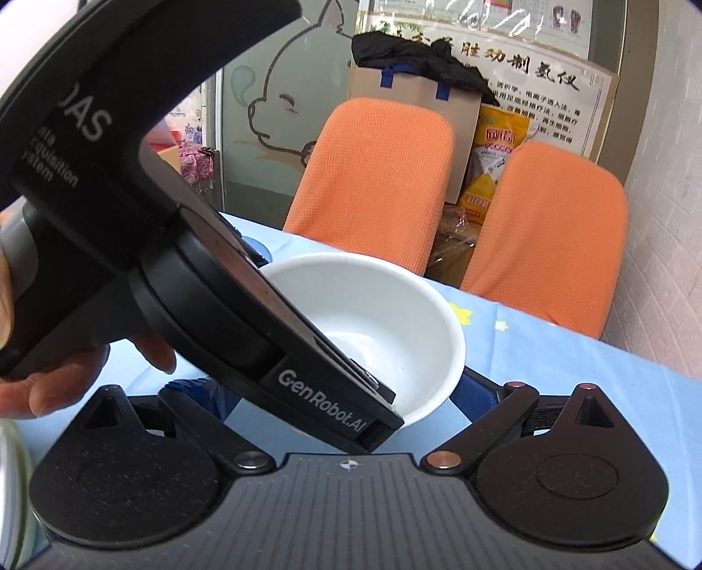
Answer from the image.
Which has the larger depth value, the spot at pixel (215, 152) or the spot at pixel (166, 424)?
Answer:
the spot at pixel (215, 152)
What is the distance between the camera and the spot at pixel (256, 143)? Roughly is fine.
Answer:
approximately 1.47 m
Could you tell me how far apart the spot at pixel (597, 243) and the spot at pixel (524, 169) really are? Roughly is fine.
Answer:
approximately 0.25 m
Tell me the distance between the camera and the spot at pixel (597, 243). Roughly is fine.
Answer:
approximately 0.60 m
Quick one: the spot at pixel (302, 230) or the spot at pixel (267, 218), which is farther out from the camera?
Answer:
the spot at pixel (267, 218)
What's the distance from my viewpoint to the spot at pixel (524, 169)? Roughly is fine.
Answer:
approximately 0.63 m
